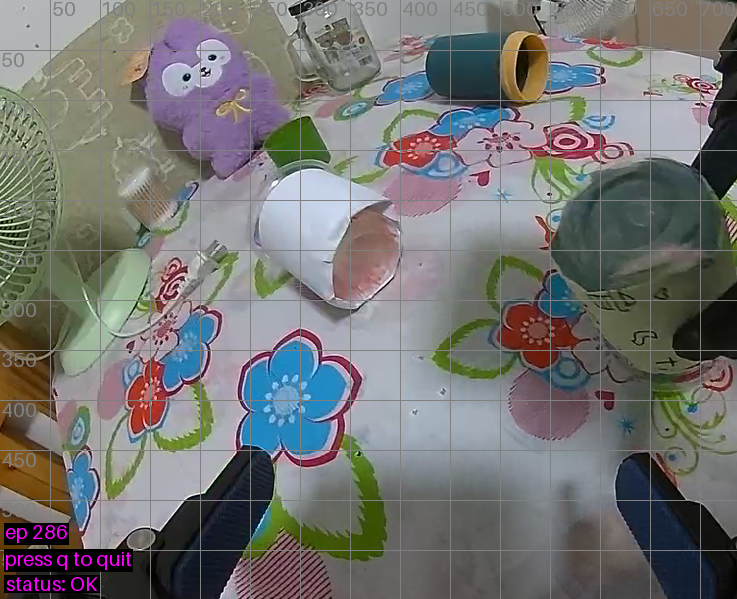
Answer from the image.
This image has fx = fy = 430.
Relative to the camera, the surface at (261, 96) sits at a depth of 19 inches.
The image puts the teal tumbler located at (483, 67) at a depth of 12 inches.
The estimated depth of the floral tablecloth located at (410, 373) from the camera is 8 inches.
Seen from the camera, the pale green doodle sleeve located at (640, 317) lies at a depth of 5 inches.
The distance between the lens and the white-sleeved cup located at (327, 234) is 9 inches.
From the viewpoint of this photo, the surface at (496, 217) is 10 inches away.
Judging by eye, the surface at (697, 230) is 4 inches from the camera.
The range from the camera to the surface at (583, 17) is 24 inches.
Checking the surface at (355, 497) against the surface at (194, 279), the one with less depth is the surface at (355, 497).
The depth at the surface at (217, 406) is 10 inches.
